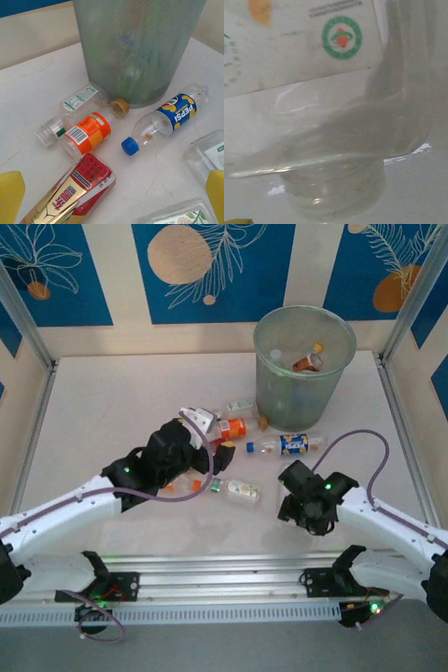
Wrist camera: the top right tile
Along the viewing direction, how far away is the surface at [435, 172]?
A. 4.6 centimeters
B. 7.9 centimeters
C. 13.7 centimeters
C
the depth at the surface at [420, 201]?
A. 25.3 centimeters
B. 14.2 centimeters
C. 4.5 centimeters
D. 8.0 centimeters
B
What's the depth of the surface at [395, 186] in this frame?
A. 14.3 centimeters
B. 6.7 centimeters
A
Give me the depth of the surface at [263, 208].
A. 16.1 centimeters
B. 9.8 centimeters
A
